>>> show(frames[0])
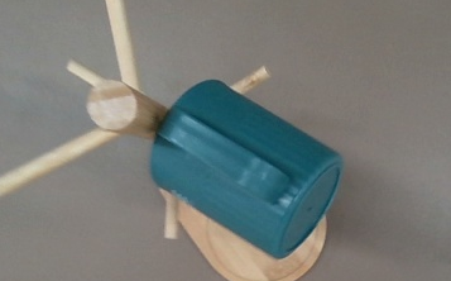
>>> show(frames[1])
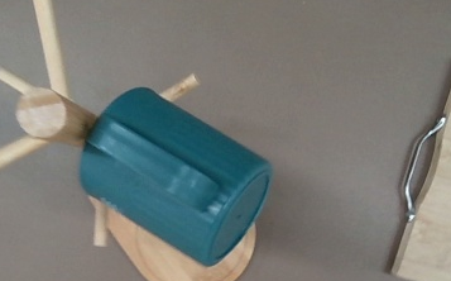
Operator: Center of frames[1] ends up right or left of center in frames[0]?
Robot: Right.
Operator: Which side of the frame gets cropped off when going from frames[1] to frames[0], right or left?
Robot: Right.
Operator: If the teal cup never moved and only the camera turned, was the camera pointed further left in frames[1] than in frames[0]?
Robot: No.
